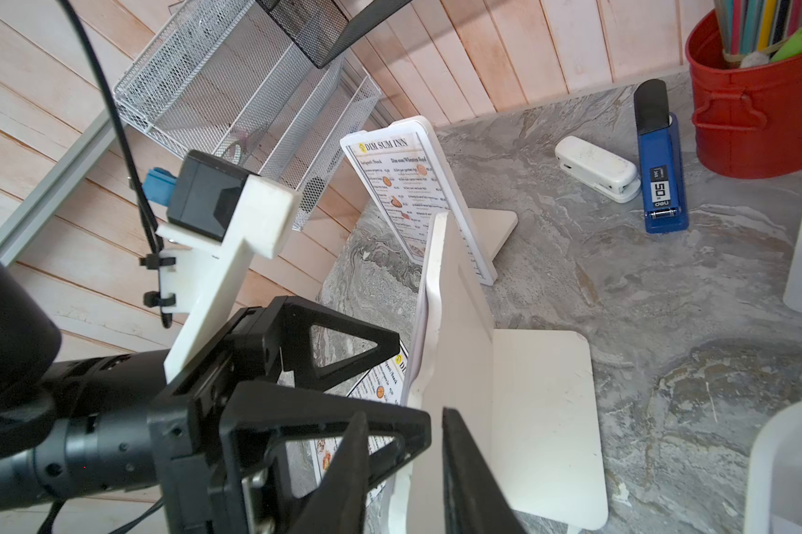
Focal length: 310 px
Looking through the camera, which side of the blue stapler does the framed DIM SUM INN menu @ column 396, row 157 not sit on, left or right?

right

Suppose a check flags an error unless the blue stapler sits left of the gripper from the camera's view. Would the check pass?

no

